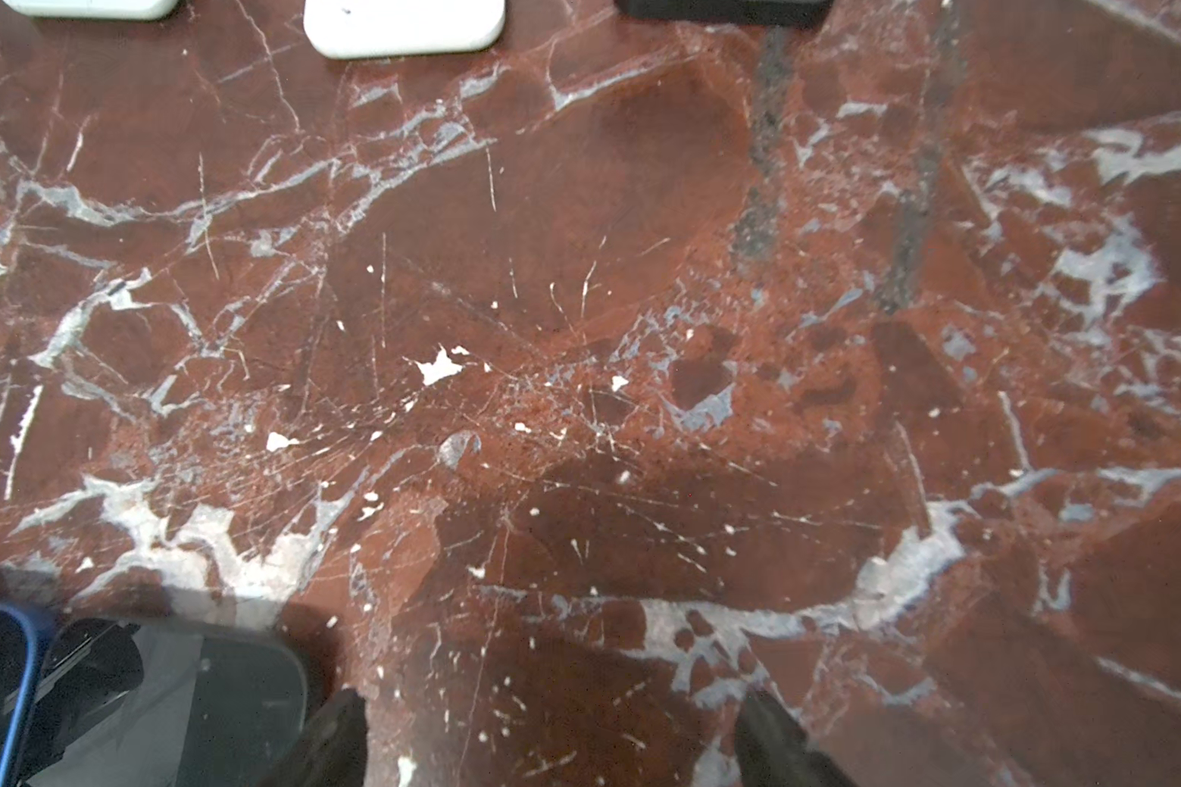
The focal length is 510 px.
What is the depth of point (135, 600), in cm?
14.2
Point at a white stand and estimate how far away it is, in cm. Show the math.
Pixel: (379, 9)
Edges: (304, 11), (504, 11)
Span in pixels = 504 - 304 = 200 px
Physical span ≈ 6.7 cm
Distance = focal length · physical span / span in pixels = 510 · 6.7 / 200 = 17.1 cm
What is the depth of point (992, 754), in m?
0.121
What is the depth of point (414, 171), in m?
0.164
